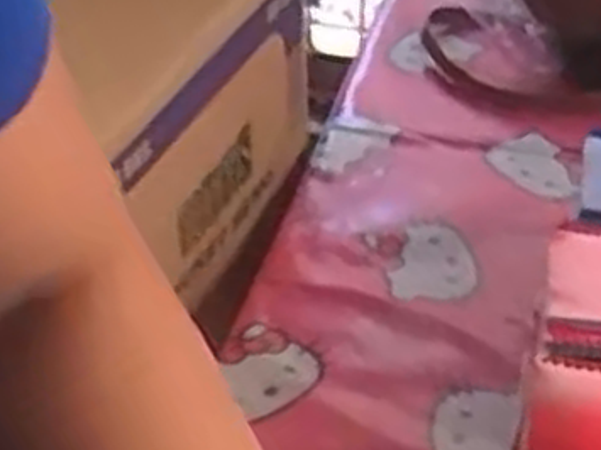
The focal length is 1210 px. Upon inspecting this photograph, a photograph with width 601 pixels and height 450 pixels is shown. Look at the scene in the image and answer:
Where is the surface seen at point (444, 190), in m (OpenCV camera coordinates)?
(0.106, -0.026, 0.891)

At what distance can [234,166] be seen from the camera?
83.4 centimetres

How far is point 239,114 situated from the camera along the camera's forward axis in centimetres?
83.1

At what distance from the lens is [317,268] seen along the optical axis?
32.68 inches

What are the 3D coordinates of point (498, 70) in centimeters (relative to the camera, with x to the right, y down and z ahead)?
(16.5, -13.0, 101.1)

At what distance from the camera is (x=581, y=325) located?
25.84 inches

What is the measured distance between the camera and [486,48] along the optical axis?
102.4 centimetres

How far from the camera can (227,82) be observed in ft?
2.69

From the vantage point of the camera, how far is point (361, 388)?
0.74 metres

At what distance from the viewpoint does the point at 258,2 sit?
819 millimetres

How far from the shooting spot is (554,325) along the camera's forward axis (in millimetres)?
658

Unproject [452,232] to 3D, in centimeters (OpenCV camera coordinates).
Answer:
(10.6, 0.5, 84.3)
